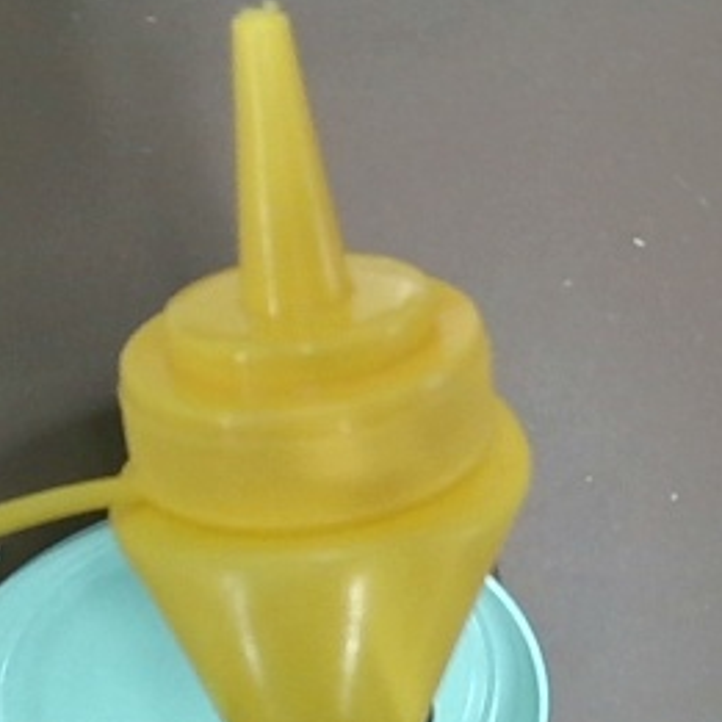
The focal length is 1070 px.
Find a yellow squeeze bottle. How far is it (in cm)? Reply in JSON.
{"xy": [325, 474], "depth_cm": 9.5}
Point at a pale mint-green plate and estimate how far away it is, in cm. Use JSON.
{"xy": [62, 717], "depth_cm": 34.2}
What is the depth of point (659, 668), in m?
0.398
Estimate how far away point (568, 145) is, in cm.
29.6
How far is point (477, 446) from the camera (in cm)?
10.0
